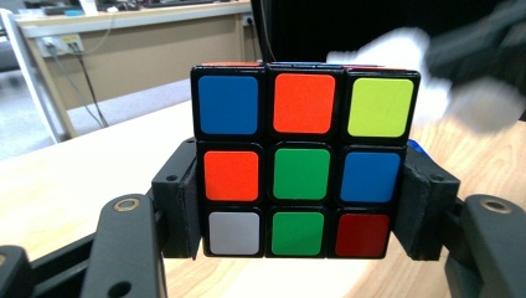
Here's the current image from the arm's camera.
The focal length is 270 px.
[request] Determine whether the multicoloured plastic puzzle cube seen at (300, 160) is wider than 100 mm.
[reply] No.
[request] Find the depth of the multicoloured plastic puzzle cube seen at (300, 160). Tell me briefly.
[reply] Roughly 81 mm from the viewpoint.
